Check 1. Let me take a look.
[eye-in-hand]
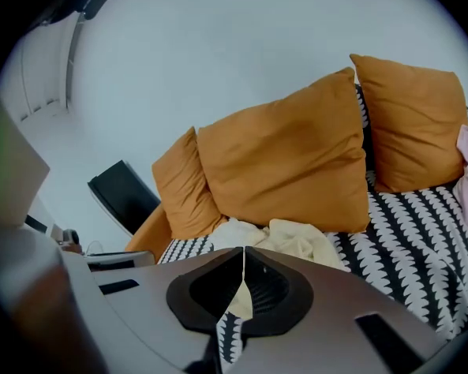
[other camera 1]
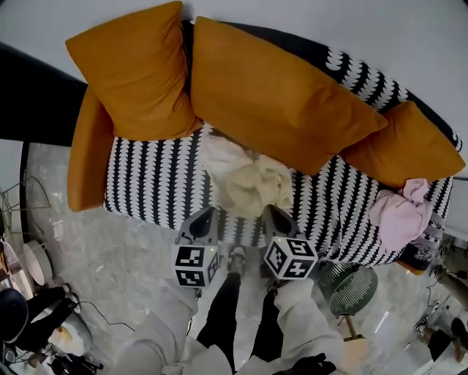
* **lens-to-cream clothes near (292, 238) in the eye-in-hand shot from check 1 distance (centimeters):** 20.9
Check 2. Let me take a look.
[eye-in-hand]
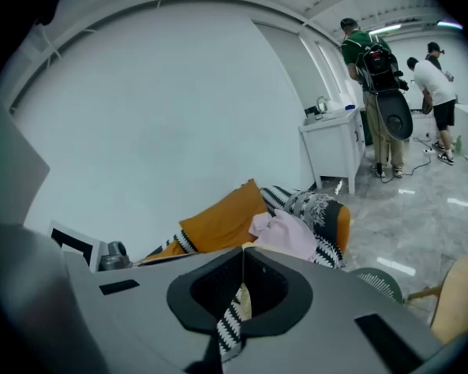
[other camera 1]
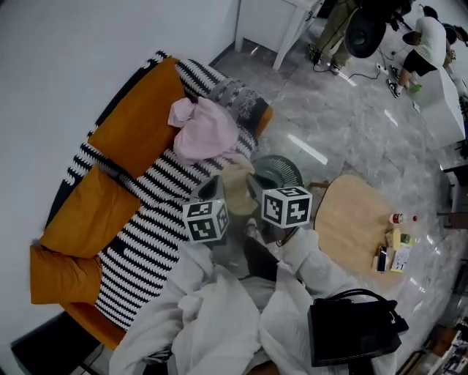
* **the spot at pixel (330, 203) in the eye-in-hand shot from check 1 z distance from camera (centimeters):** 19.2
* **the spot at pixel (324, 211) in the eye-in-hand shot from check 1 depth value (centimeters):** 20.2
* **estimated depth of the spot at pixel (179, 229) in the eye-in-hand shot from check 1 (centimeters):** 51.2
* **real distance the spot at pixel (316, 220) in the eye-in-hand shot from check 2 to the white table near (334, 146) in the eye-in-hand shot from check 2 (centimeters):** 89.7
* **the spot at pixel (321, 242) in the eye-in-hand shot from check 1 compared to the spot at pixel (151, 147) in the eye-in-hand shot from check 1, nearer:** spot at pixel (321, 242) in the eye-in-hand shot from check 1
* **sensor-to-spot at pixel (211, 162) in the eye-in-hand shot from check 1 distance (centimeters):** 37.4
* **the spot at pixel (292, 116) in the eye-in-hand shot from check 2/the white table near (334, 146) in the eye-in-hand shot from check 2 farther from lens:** spot at pixel (292, 116) in the eye-in-hand shot from check 2
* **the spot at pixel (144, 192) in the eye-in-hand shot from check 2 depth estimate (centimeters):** 65.9
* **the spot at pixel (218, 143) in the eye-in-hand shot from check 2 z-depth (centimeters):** 80.3
